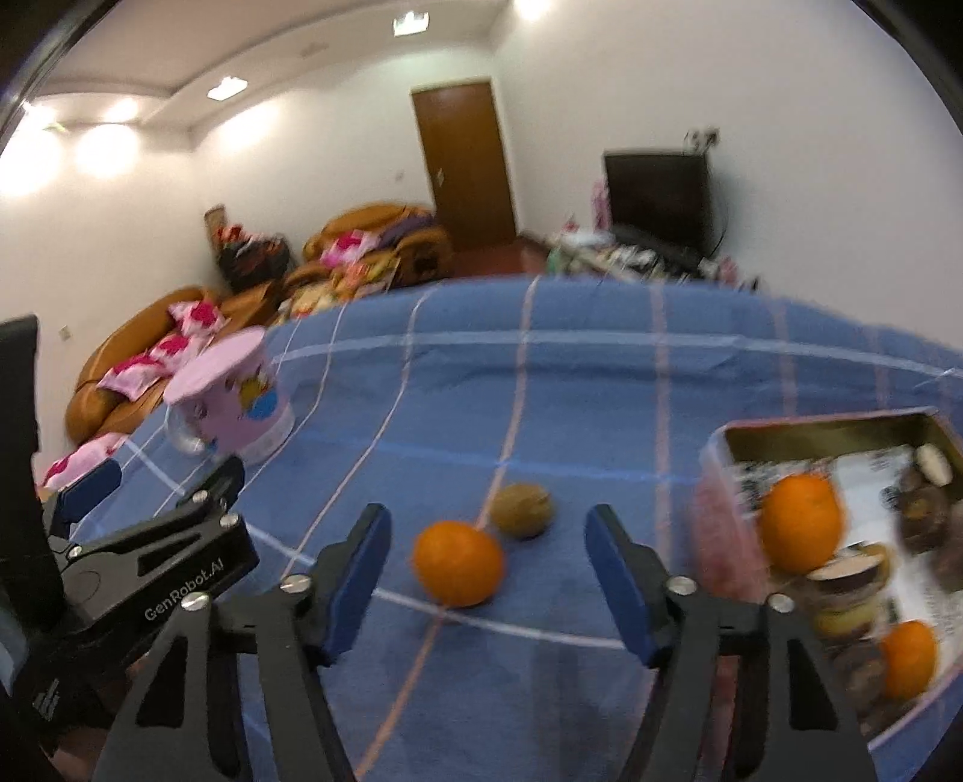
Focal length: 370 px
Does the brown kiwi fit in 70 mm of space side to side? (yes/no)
yes
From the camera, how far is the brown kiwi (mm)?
158 mm
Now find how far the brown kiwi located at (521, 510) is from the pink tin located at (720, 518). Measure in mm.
85 mm
